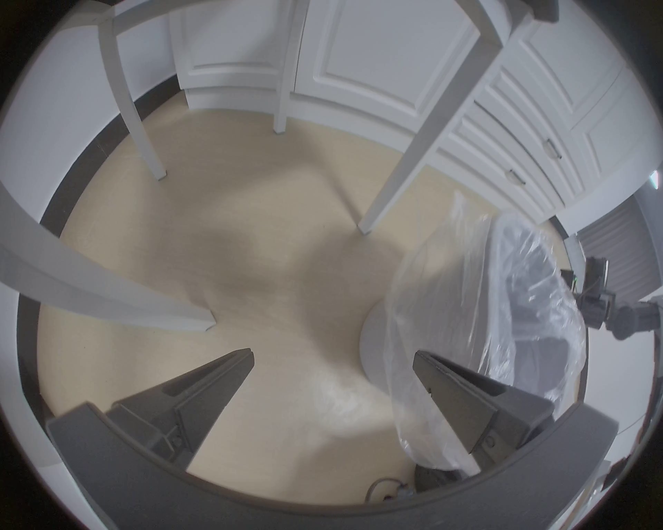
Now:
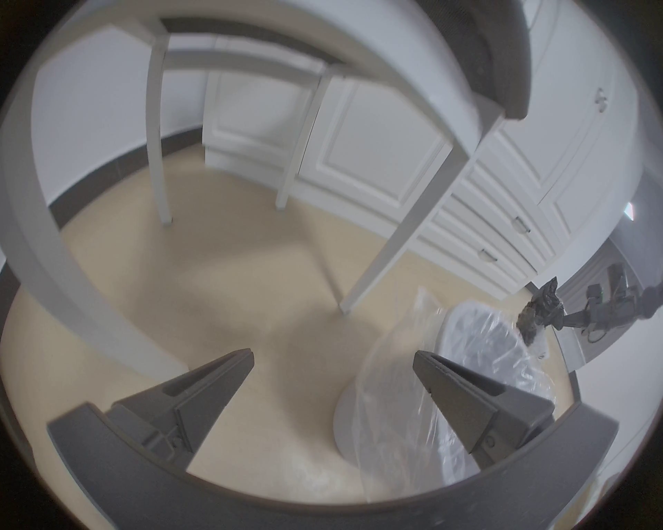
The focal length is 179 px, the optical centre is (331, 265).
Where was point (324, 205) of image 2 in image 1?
[330, 122]
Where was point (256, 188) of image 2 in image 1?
[249, 117]
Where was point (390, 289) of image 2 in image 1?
[412, 207]
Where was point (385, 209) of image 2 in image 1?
[400, 119]
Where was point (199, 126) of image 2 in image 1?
[173, 74]
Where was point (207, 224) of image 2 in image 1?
[203, 166]
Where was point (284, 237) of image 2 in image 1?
[289, 161]
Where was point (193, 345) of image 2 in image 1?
[212, 289]
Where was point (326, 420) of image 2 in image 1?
[352, 345]
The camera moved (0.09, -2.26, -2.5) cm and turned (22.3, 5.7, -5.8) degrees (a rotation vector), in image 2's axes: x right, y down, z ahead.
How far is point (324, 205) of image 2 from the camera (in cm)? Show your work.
Match in image 1: (330, 122)
Lens distortion: too large to triangulate
Estimated depth ≈ 62.0 cm
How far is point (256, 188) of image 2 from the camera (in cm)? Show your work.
Match in image 1: (249, 117)
Lens distortion: too large to triangulate
Estimated depth ≈ 56.8 cm
